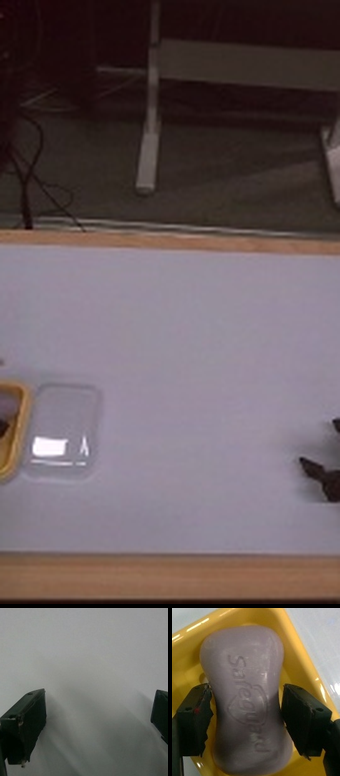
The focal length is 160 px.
What's the depth of the pale purple soap bar at <243, 713> in this frame? Reply in plain English.
Answer: The scene depth at the pale purple soap bar at <243, 713> is 81 mm.
Estimate depth: the surface at <310, 744>. Reply in plain English.
Answer: From where the picture was taken, the surface at <310, 744> is about 75 mm away.
At what distance from the camera does the surface at <310, 677> appear? Reply in plain English.
Answer: From where the picture was taken, the surface at <310, 677> is about 101 mm away.
Looking at this photo, what's the depth of the surface at <269, 656>? Reply in plain English.
Answer: The distance between the camera and the surface at <269, 656> comes out to 80 mm.
Estimate the camera's range to the surface at <175, 656>. Reply in plain English.
Answer: In camera coordinates, the surface at <175, 656> has a depth of 95 mm.
What is the Euclidean distance between the pale purple soap bar at <243, 713> and the surface at <269, 656>? Reply in plain English.
Answer: The real-world distance between the pale purple soap bar at <243, 713> and the surface at <269, 656> is approximately 31 mm.
please estimate depth for the surface at <251, 721>
Reply in plain English.
Answer: The surface at <251, 721> lies at roughly 82 mm from the camera.
